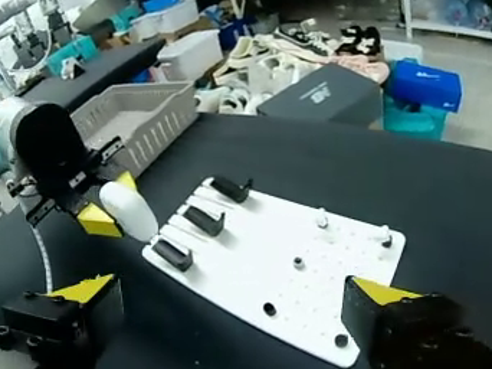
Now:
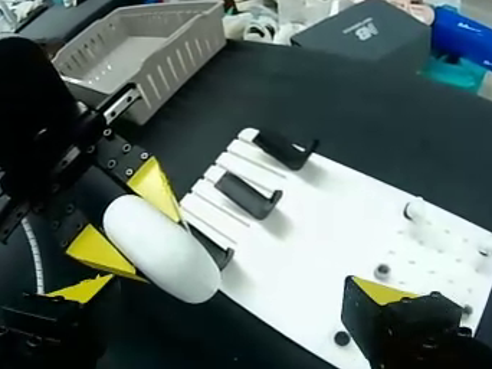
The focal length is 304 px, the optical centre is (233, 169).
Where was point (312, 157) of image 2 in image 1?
[251, 193]
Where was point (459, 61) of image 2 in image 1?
[420, 108]
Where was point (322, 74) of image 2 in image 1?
[268, 134]
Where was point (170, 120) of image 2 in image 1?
[154, 176]
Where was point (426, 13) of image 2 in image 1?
[381, 70]
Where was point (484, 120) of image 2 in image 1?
[397, 150]
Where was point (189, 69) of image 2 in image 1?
[168, 138]
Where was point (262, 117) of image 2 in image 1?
[222, 169]
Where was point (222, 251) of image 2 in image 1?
[184, 256]
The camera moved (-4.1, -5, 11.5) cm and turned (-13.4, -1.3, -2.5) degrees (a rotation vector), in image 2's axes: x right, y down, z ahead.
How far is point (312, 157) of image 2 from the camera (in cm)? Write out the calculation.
Match in image 1: (251, 193)
Lens distortion: small
Corrected for the turn = (251, 193) rotated by (13.4, 1.3, 2.5) degrees = (259, 122)
Shift in x = 259 - 312 = -53 px
Pixels from centre = 259 - 233 = 26 px
Depth = (focal length * move right - pixels from centre * move ahead) / shift = (304 * (-4.1) - 26 * 11.5) / (-53) = (-1246.4 - 299) / (-53) = -1545.4 / (-53) = 29.2 cm
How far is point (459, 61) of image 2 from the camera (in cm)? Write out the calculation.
Match in image 1: (420, 108)
Lens distortion: too large to triangulate
Depth by eye: about 91.0 cm
